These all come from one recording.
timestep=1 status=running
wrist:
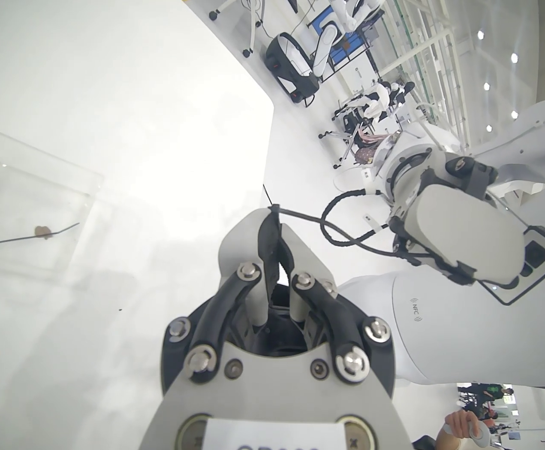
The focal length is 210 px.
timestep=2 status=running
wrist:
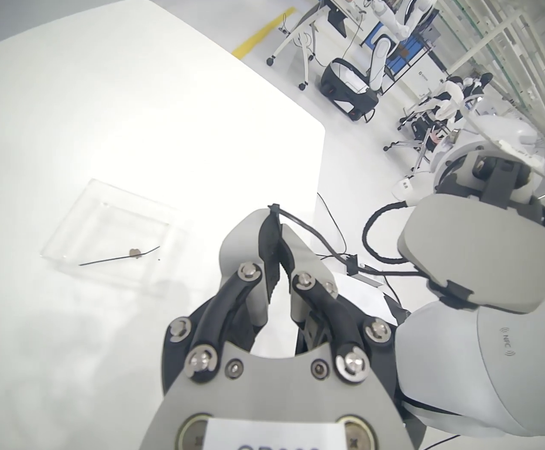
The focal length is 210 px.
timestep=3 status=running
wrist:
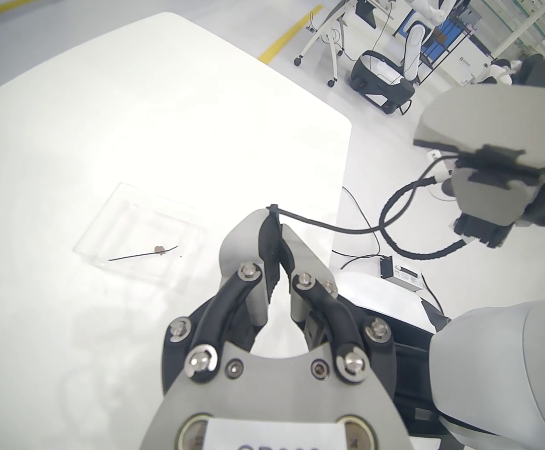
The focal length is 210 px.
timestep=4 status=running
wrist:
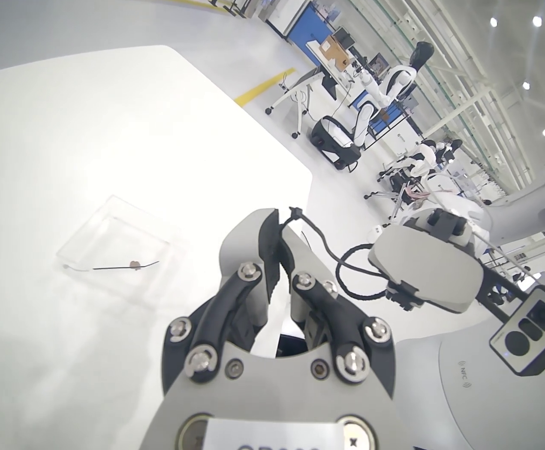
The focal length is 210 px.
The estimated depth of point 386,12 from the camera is 390.0cm.
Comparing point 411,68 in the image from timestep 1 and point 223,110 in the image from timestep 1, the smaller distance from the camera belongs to point 223,110 in the image from timestep 1.
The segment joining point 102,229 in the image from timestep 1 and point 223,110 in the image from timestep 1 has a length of 33.1cm.
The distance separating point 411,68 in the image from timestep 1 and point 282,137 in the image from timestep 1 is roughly 499.4cm.
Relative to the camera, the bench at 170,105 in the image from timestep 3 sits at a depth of 37.3cm.
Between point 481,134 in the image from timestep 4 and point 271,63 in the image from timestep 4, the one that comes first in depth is point 271,63 in the image from timestep 4.
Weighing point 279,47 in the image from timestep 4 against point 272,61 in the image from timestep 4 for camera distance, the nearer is point 272,61 in the image from timestep 4.
